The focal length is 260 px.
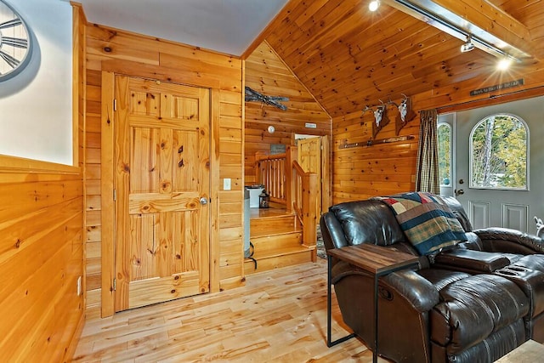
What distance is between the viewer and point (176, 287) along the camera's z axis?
2453 mm

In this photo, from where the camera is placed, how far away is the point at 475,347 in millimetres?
1355

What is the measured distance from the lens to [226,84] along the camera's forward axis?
2686 millimetres

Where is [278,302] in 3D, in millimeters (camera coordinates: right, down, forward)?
(61, 1150, 2438)

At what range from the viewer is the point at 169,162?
7.91 feet

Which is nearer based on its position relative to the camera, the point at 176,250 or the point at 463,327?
the point at 463,327

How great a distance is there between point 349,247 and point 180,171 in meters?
1.67

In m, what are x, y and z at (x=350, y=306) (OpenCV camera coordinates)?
(0.55, 0.87, 1.79)

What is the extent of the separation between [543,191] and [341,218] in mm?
2904

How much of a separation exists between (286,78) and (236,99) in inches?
109

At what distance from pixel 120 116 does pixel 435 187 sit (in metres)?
4.10

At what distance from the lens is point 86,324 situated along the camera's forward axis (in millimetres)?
2064

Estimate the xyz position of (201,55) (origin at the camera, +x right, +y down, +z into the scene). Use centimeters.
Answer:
(-71, -125, 254)

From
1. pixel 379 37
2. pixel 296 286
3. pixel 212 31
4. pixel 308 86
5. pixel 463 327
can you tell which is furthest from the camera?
pixel 308 86

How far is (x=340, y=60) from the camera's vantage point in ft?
14.0

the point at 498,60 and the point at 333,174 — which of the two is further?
the point at 333,174

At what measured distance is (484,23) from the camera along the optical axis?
236 centimetres

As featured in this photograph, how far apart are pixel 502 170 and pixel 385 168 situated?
5.26ft

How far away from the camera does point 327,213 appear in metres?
1.94

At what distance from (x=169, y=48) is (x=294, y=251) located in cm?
273

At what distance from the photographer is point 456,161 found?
380 centimetres

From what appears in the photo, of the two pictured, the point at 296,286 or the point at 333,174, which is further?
the point at 333,174

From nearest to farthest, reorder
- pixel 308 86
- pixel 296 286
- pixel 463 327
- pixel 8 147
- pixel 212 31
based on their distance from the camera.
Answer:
1. pixel 463 327
2. pixel 8 147
3. pixel 212 31
4. pixel 296 286
5. pixel 308 86
